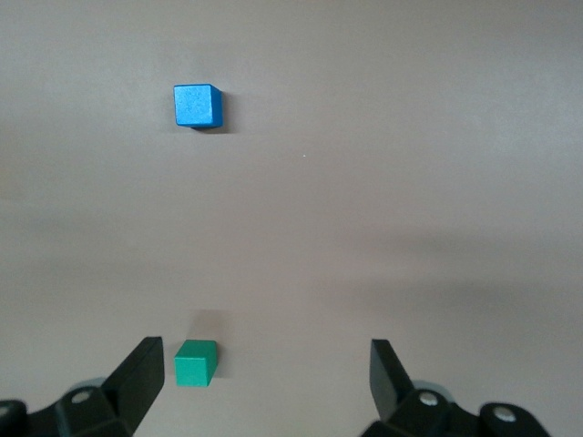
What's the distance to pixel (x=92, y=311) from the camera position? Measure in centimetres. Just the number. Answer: 56.2
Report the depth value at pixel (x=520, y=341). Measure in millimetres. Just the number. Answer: 529
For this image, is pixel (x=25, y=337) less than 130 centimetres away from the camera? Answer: Yes
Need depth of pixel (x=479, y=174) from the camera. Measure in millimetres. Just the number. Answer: 486
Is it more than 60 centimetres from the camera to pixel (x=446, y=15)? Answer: No
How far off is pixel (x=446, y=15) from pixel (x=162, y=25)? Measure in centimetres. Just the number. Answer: 37.6
